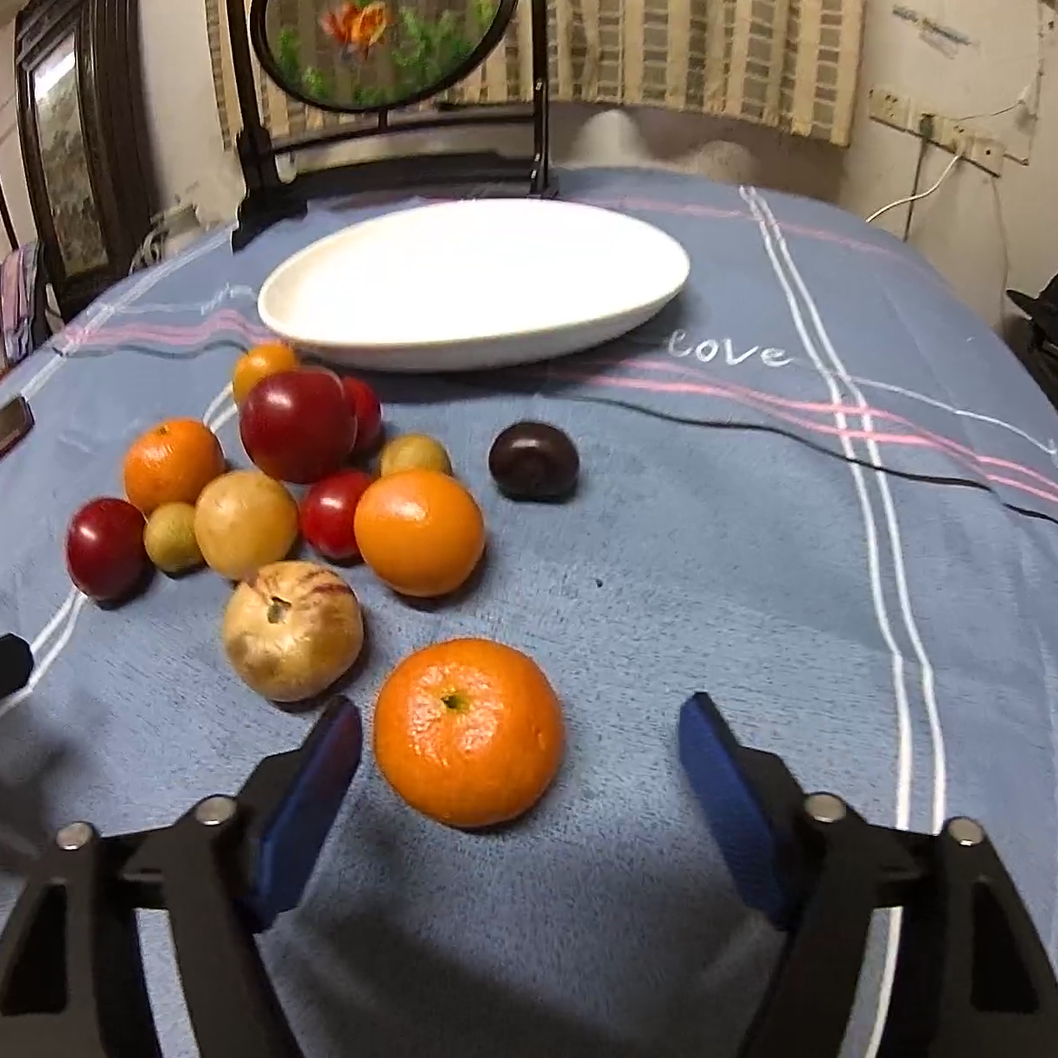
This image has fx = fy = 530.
Which of the mandarin orange located at (468, 731) or the lone plum survives longer if the picture is cropped downward from its top?
Answer: the mandarin orange
After exchanging the positions of the lone plum and the mandarin orange located at (468, 731), would the camera see the mandarin orange located at (468, 731) as the nearer of the two?
Answer: no
Would the pale striped fruit located at (293, 629) have to move leftward in the image to sit directly above or below the lone plum?
Answer: no
In the OpenGL convention, where the camera looks down the negative z axis, which object has the more negative z value, the lone plum or the mandarin orange located at (468, 731)?
Answer: the lone plum
